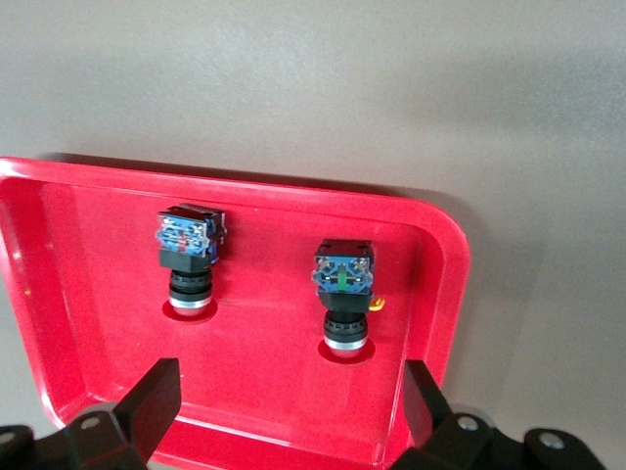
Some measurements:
### If I want the fingers aimed exactly at the red tray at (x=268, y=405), how do I shift them without going forward, in cm?
left: 3 cm; down: 9 cm

### how far forward must the claw go to be level with the red tray
(Unit: cm)
15 cm

